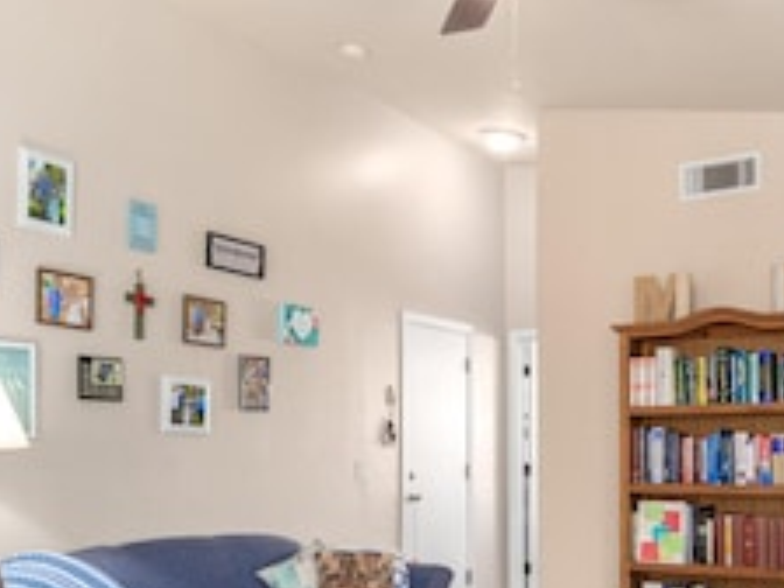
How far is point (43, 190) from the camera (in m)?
4.586
